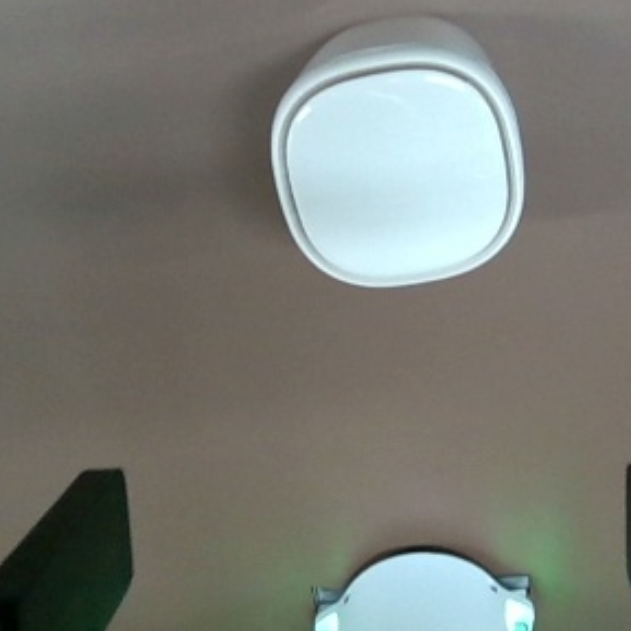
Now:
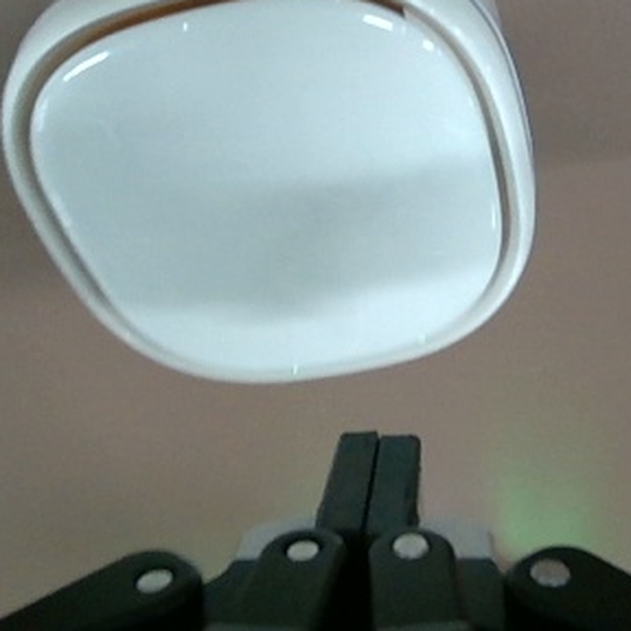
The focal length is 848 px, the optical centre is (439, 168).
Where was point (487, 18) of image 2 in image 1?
[502, 89]
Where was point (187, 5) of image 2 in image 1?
[371, 73]
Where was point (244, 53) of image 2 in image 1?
[394, 95]
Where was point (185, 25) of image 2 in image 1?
[370, 81]
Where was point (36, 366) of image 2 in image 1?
[181, 358]
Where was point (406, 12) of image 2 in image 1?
[467, 80]
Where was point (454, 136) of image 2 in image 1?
[485, 141]
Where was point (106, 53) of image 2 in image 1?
[332, 93]
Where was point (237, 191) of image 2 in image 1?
[380, 166]
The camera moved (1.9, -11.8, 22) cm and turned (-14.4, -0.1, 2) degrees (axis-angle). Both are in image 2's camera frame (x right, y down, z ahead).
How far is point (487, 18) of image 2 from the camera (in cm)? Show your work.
Match in image 1: (502, 89)
Lens distortion: small
Without the rotation = (502, 89) rotated by (14.4, 0.1, -2) degrees = (500, -138)
Disparity in y = -138 - 18 = -156 px
Pixels from centre = -138 - 168 = -306 px
Depth = (focal length * move down - pixels from centre * move ahead) / disparity = (848 * (-11.8) - (-306) * 22) / (-156) = (-10006.4 - (-6732)) / (-156) = -3274.4 / (-156) = 21.0 cm
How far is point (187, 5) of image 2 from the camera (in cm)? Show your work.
Match in image 1: (371, 73)
Lens distortion: small
Without the rotation = (371, 73) rotated by (14.4, 0.1, -2) degrees = (361, -151)
Disparity in x = 361 - 187 = 174 px
Pixels from centre = 361 - 439 = -78 px
Depth = (focal length * move right - pixels from centre * move ahead) / disparity = (848 * 1.9 - (-78) * 22) / 174 = (1611.2 - (-1716)) / 174 = 3327.2 / 174 = 19.1 cm
